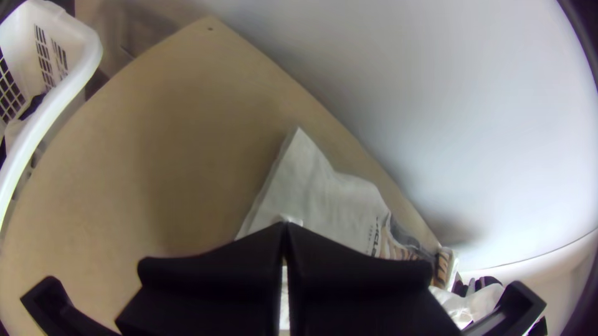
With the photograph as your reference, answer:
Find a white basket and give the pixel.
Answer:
[75,68]

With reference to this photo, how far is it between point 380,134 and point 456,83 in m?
0.21

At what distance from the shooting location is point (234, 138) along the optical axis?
0.21 m

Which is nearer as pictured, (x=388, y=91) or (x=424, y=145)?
(x=388, y=91)

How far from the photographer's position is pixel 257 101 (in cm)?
24.1

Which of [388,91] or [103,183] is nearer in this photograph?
[103,183]

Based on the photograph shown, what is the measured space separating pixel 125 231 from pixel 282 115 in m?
0.21

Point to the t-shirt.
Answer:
(312, 193)

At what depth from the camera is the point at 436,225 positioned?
0.61 metres

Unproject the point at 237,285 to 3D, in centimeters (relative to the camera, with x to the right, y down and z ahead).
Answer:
(-1.0, 2.4, 4.0)

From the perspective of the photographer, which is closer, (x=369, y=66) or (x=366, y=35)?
(x=366, y=35)

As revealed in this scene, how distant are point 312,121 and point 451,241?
825 millimetres

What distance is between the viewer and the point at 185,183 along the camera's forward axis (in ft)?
0.56

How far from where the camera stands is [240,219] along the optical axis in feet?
0.63

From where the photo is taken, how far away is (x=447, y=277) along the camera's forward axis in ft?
1.14

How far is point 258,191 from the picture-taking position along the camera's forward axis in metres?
0.21

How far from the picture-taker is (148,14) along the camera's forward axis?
351mm

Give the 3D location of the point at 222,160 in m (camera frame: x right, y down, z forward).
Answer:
(-0.058, -0.011, 0.197)

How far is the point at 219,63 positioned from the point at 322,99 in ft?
0.81
